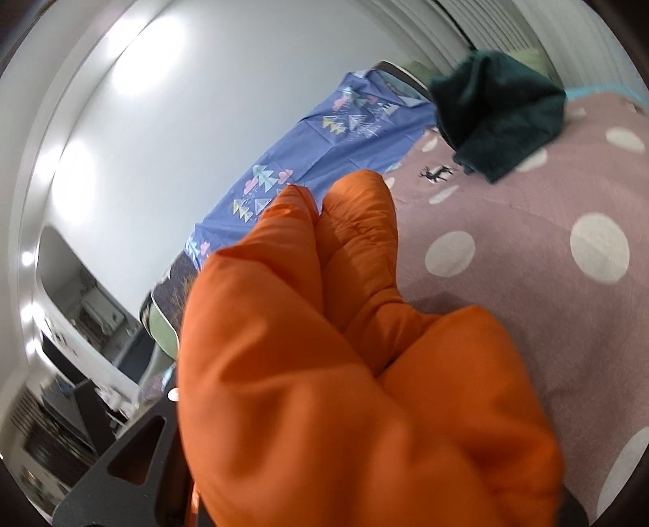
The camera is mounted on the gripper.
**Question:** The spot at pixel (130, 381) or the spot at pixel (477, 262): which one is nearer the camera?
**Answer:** the spot at pixel (477, 262)

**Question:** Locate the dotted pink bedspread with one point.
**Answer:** (527, 243)

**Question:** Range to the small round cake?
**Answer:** no small round cake in this image

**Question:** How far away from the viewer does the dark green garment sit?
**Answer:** about 0.25 m

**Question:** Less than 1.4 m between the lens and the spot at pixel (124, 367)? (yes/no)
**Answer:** no

